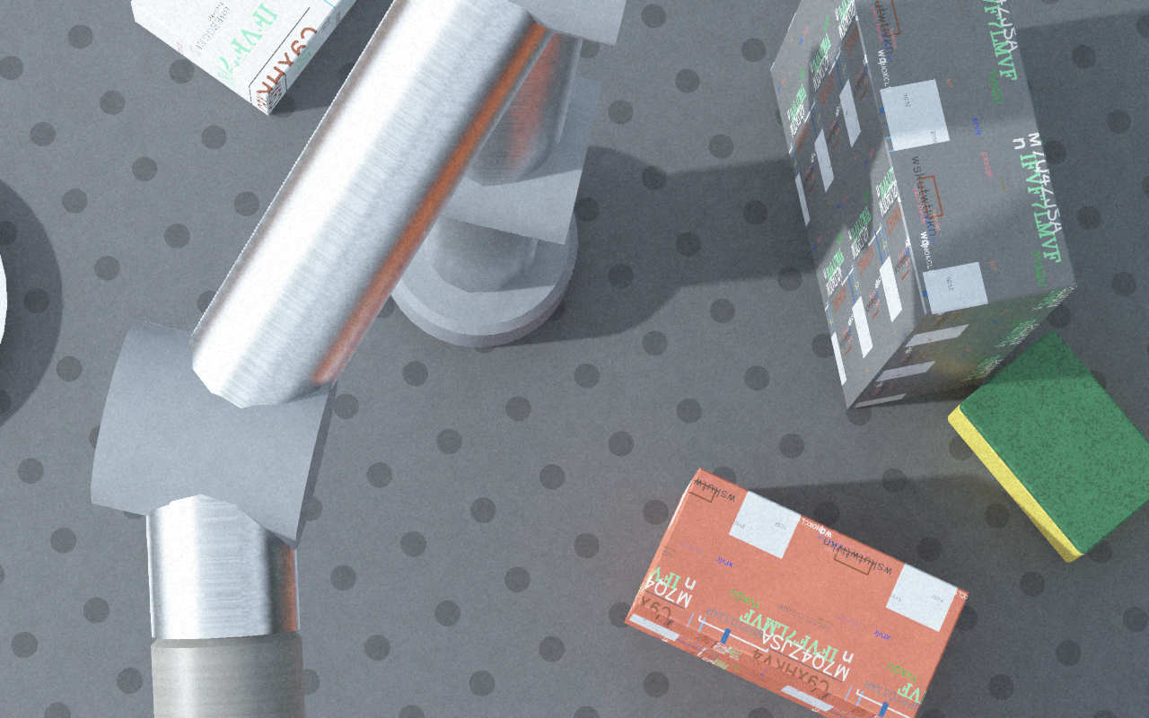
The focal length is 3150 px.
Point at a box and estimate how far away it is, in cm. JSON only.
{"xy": [794, 605], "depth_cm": 134.6}
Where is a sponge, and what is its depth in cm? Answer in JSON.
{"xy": [1057, 446], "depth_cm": 140.6}
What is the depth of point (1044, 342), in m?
1.415
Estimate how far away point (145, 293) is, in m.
1.430
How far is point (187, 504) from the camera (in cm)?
108.5
